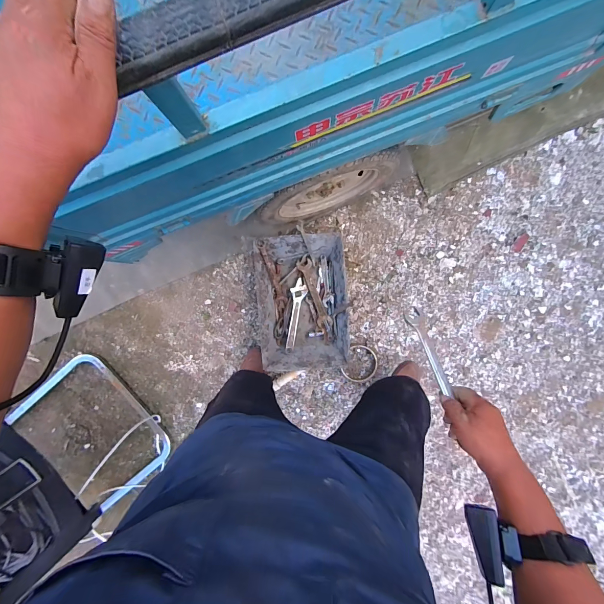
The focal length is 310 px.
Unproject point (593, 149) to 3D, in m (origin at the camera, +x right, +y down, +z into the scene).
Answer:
(1.033, -0.538, 1.085)

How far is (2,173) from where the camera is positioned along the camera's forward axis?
0.655 feet

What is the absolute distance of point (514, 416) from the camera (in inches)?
45.46

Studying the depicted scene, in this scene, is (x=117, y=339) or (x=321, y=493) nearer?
(x=321, y=493)

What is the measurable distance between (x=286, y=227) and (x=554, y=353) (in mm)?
1097

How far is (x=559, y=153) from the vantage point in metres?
1.088

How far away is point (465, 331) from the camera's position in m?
1.163

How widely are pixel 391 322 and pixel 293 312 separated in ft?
1.213

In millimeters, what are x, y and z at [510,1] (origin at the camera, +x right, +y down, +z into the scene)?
(234, -337, 344)

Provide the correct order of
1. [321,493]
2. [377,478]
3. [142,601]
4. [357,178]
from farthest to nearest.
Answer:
[357,178], [377,478], [321,493], [142,601]

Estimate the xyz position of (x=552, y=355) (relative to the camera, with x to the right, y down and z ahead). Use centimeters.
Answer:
(92.5, 19.8, 113.4)

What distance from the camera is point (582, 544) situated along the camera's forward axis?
311 millimetres

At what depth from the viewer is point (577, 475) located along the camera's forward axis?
1.147 metres

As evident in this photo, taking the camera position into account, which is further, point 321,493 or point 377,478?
point 377,478

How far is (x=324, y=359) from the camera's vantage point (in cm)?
114.6

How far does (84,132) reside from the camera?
224 millimetres

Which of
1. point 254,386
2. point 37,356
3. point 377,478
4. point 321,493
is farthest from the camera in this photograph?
point 37,356

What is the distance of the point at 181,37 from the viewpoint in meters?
0.248

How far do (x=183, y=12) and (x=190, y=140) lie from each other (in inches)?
5.92

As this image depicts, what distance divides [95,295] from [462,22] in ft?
4.271

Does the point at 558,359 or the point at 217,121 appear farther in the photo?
the point at 558,359

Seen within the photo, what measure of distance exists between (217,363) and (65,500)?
1.907 ft

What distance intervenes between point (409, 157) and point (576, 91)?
596 mm
